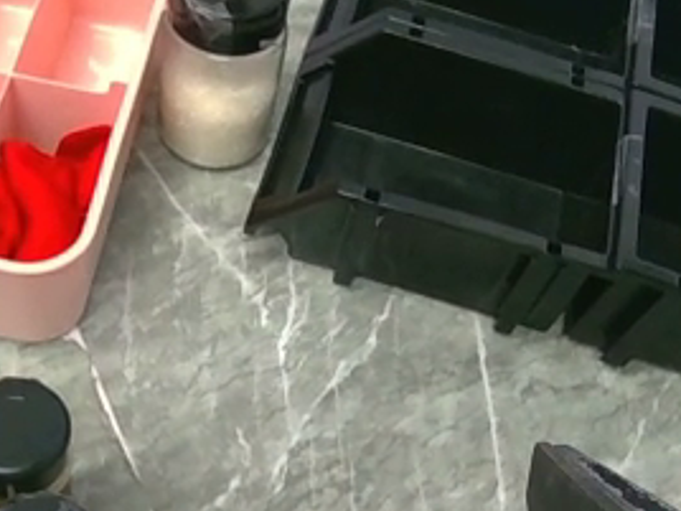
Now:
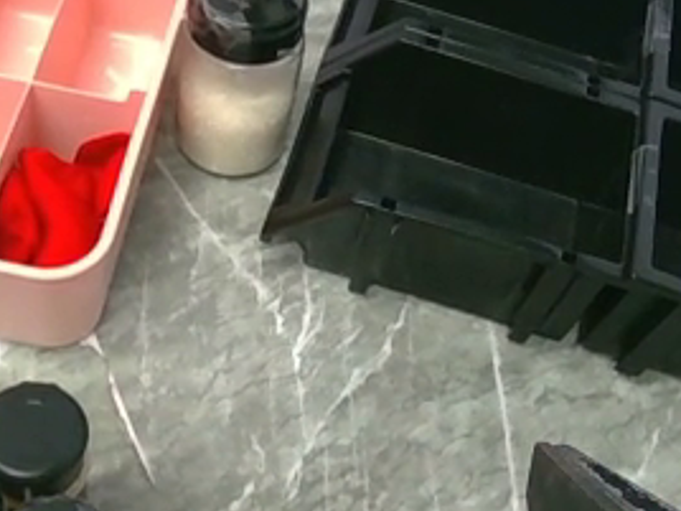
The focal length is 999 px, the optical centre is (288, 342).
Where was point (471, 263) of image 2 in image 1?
[456, 254]
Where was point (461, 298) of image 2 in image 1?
[446, 290]
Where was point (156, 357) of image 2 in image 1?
[140, 351]
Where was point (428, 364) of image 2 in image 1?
[413, 356]
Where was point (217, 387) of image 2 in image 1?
[201, 381]
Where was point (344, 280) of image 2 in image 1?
[328, 273]
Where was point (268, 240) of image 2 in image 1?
[252, 232]
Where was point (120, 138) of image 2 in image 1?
[102, 131]
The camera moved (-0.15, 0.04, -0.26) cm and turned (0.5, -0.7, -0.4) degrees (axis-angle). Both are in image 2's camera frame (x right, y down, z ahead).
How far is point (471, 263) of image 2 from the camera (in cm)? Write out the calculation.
In image 1: (456, 254)
Lens distortion: small
Without the rotation = (456, 254) rotated by (-0.5, 0.7, 0.4) degrees = (469, 264)
Shift in x = 469 - 471 = -2 px, too small to triangulate
Depth: about 49.0 cm
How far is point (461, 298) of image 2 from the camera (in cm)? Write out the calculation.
In image 1: (446, 290)
Lens distortion: small
Without the rotation = (446, 290) rotated by (-0.5, 0.7, 0.4) degrees = (459, 300)
Shift in x = 459 - 461 = -2 px, too small to triangulate
Depth: about 52.5 cm
